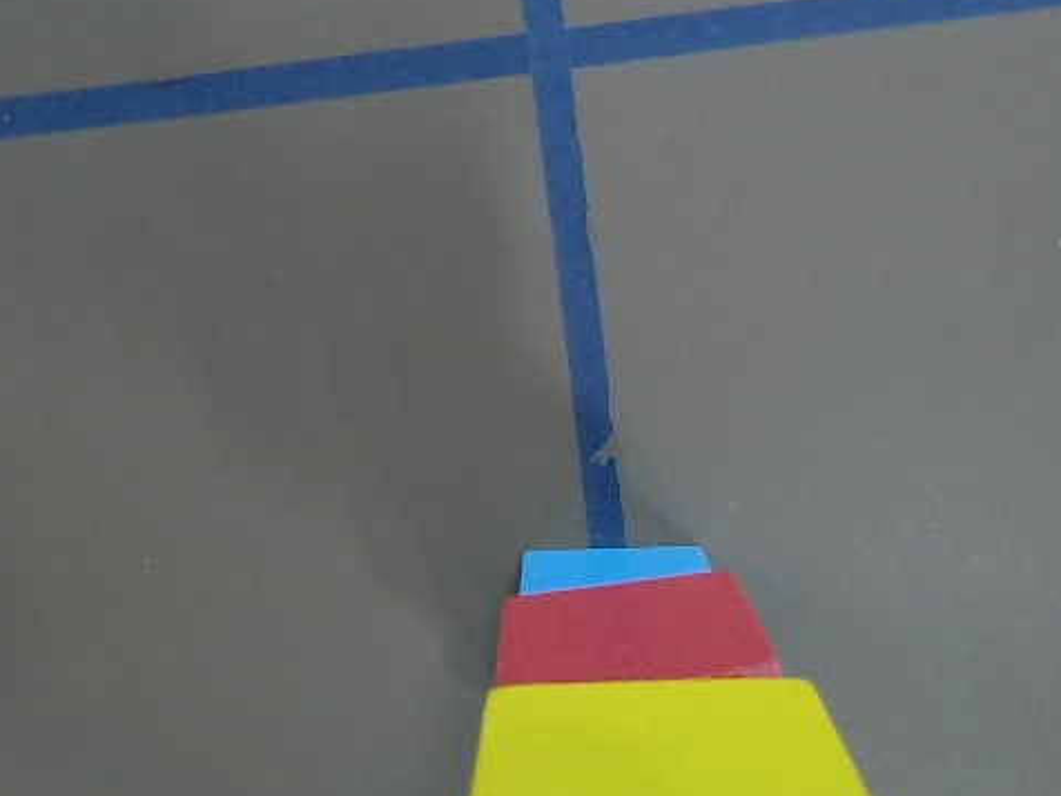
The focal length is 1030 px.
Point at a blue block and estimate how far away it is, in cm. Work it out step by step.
Pixel: (549, 569)
Edge pixels: (521, 573), (708, 564)
Size in the image = √((708 − 521)² + (573 − 564)²) = 187 px
True size ≈ 4.8 cm
Distance from the camera = focal length × true size ÷ size in the image = 1030 × 4.8 ÷ 187 = 26.4 cm
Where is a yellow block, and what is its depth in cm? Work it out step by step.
Pixel: (654, 768)
Edge pixels: (475, 769), (854, 769)
Size in the image = 854 − 475 = 379 px
True size ≈ 5.1 cm
Distance from the camera = focal length × true size ÷ size in the image = 1030 × 5.1 ÷ 379 = 13.9 cm
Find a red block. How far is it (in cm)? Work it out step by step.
Pixel: (683, 625)
Edge pixels: (500, 632), (759, 623)
Size in the image = √((759 − 500)² + (632 − 623)²) = 259 px
True size ≈ 5.0 cm
Distance from the camera = focal length × true size ÷ size in the image = 1030 × 5.0 ÷ 259 = 19.9 cm
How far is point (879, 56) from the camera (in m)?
0.261
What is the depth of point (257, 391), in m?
0.268
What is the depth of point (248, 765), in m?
0.281
